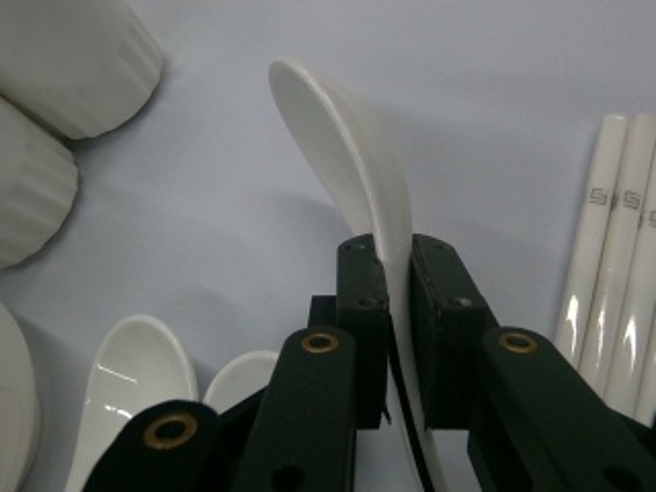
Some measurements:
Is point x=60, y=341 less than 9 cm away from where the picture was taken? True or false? false
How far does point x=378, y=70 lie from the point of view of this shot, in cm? Around 17.1 cm.
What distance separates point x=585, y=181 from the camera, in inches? Around 5.2 in.
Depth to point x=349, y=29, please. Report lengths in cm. That's 18.3 cm.
